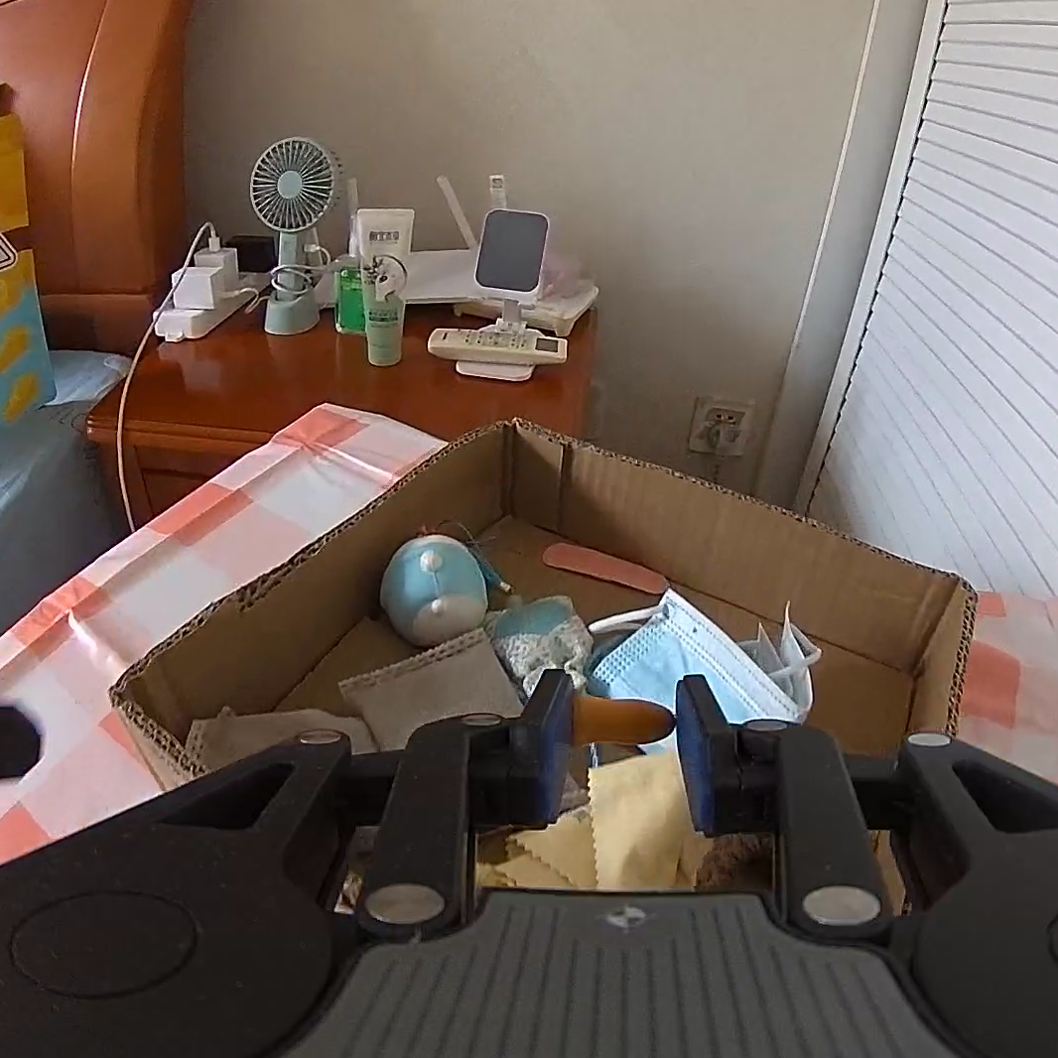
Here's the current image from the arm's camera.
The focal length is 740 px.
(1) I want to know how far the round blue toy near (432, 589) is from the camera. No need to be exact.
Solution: 30cm.
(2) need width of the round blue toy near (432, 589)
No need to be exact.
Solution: 5cm.
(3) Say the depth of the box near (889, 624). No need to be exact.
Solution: 35cm.
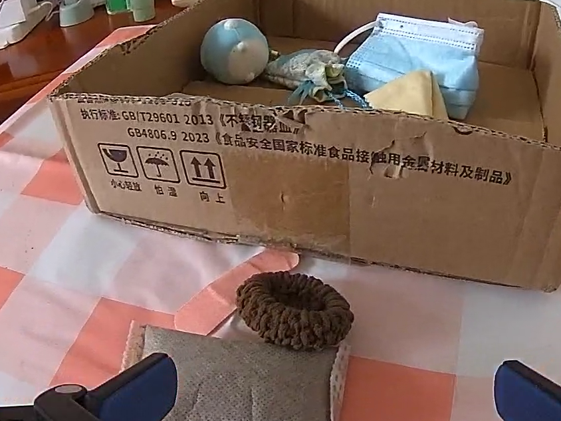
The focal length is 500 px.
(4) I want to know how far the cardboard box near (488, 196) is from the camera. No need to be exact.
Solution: 19cm.
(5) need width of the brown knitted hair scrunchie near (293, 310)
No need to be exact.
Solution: 5cm.
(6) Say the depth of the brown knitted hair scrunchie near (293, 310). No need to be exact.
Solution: 19cm.
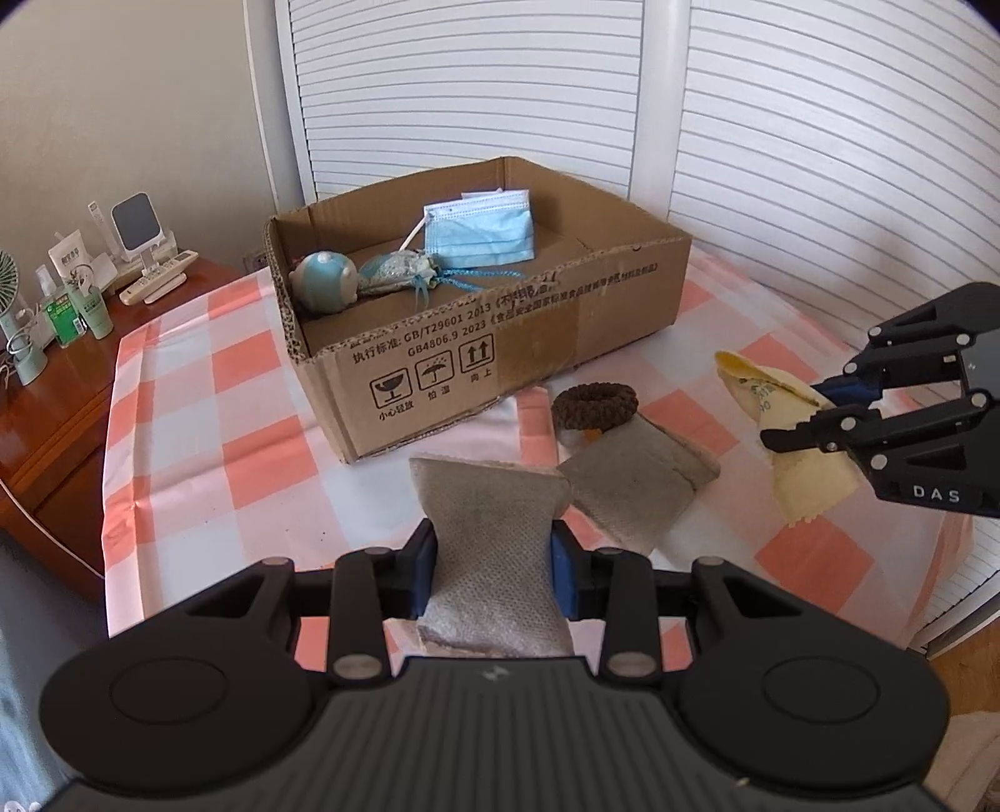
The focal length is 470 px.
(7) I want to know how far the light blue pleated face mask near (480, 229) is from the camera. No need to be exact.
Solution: 35cm.
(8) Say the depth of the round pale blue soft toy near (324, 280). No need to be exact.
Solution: 30cm.
